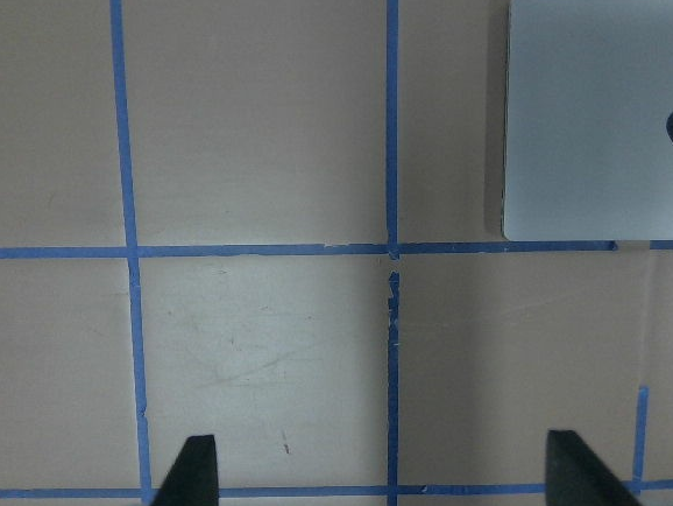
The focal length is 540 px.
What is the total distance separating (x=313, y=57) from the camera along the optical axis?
1.561 ft

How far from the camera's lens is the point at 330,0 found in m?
0.469

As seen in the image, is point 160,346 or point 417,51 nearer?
point 417,51

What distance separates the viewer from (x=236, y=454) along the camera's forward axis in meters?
0.528

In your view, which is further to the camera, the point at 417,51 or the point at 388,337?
the point at 388,337

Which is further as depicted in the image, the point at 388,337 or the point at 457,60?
the point at 388,337

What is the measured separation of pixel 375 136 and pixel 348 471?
32.3cm

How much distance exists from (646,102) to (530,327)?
0.738ft

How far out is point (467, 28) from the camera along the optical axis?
0.473m

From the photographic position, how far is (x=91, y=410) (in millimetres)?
521

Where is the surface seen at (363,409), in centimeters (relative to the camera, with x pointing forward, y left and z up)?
(52.2, -2.6, -15.1)

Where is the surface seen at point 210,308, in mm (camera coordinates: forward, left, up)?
(508, 119, -52)

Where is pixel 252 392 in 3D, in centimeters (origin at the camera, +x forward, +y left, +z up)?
(52.0, 8.1, -13.4)

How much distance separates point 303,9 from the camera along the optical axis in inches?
18.49

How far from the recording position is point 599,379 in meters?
0.518

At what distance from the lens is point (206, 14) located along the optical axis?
470mm

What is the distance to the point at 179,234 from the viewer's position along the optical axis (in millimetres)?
498

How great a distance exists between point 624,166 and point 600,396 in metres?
0.220

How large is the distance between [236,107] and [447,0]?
0.207m

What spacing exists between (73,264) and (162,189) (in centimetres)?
10.9

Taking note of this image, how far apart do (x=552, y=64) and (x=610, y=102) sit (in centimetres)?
6.2
